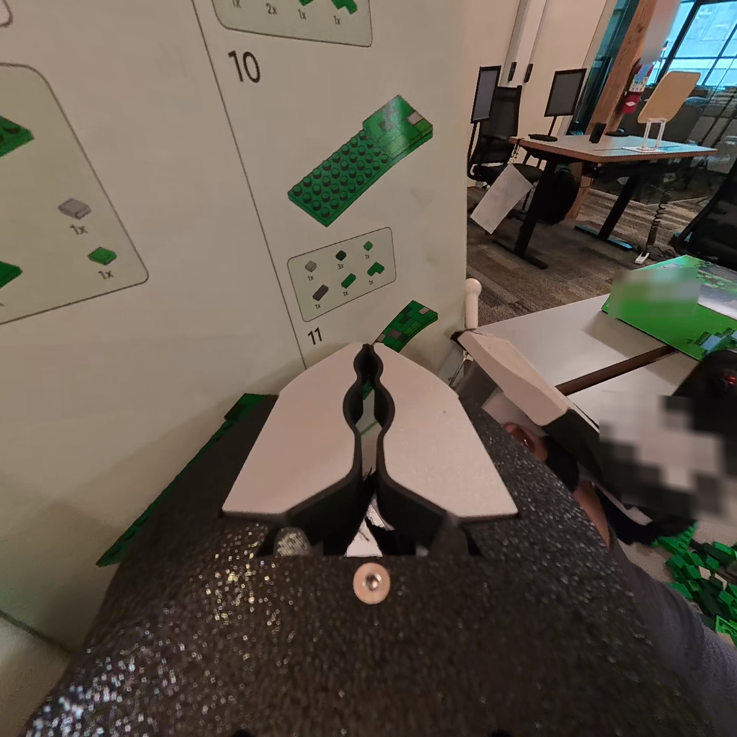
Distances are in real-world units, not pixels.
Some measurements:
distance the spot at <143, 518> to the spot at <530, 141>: 287.4 centimetres.
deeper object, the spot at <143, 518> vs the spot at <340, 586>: The spot at <143, 518>.
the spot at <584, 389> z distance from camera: 44.5 centimetres.
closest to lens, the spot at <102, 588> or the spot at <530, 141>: The spot at <102, 588>.
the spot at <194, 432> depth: 9.9 centimetres.
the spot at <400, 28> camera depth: 10.3 centimetres.
